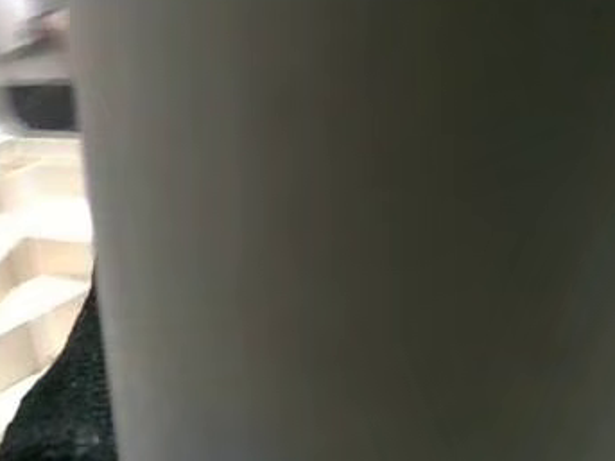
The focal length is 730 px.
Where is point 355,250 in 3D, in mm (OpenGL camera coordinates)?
(3, -1, -47)

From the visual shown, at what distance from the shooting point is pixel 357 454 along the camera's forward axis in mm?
55

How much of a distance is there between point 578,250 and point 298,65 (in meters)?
0.021

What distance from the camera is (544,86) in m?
0.042

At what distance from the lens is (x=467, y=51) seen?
0.041 metres

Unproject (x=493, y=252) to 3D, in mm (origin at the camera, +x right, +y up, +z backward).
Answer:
(12, -1, -47)

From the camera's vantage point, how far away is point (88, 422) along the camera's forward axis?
69 millimetres

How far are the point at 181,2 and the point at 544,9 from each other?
0.021m

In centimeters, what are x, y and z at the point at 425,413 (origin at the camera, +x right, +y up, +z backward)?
(0.8, -1.3, -5.3)

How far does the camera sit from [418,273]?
48 mm

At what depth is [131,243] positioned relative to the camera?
5.5cm

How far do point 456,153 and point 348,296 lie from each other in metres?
0.012

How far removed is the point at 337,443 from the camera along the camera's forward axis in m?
0.055

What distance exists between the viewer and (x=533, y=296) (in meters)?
0.048

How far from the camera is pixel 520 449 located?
0.177ft
